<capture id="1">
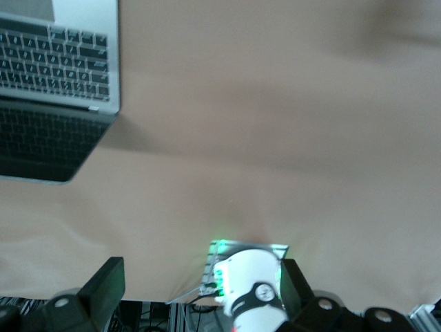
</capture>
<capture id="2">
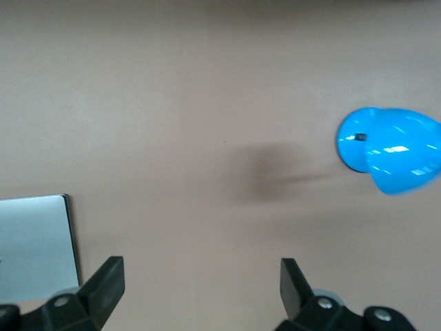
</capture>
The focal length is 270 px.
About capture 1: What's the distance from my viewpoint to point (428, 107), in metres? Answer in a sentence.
I'd estimate 0.493 m.
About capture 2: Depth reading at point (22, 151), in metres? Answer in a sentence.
It's 0.527 m away.
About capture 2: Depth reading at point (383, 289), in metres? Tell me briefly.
0.610 m, roughly.
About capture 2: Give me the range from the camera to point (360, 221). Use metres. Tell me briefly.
0.591 m, roughly.
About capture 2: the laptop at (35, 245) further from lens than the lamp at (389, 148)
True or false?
true
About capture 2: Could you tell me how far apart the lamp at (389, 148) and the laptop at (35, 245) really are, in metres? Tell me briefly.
Somewhere around 0.646 m.
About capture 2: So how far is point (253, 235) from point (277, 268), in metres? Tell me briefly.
Estimated: 0.094 m.
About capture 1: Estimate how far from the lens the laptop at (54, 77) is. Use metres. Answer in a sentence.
That's 0.412 m.
